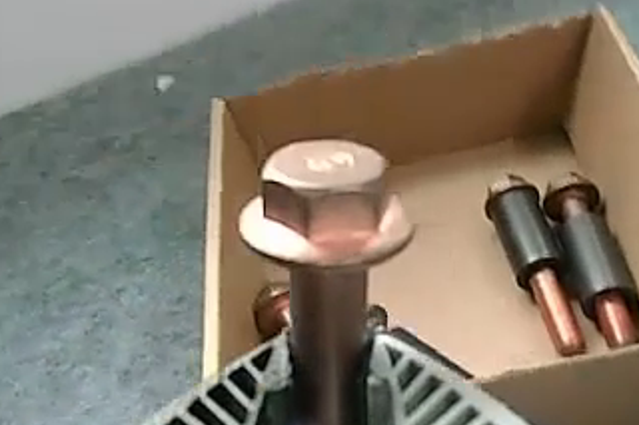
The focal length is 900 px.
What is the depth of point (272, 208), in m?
0.110
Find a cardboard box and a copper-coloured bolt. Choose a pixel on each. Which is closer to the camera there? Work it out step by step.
Cardboard box: at (542, 102), depth ≈ 36.9 cm
Copper-coloured bolt: at (574, 198), depth ≈ 32.1 cm
Comparison: 32.1 < 36.9
Closer to the camera: copper-coloured bolt
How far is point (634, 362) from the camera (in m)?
0.240
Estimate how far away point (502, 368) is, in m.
0.293
